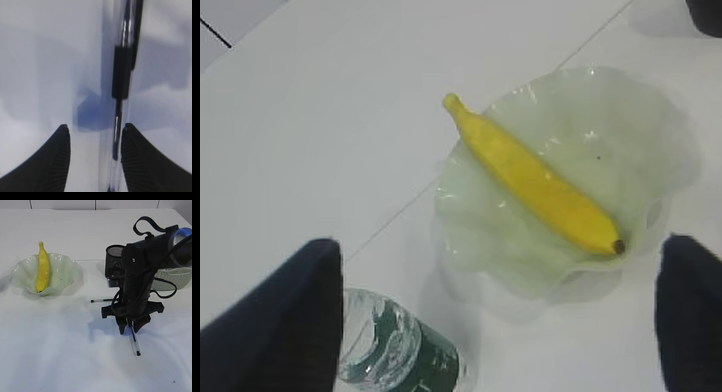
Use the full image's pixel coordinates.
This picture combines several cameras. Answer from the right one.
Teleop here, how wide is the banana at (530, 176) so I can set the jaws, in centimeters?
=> 4.1 centimeters
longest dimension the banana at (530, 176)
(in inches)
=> 7.5 inches
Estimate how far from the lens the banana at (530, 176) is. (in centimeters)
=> 55.8 centimeters
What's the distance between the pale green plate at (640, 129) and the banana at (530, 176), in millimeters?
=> 102 millimeters
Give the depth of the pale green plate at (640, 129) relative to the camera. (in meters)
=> 0.547 meters
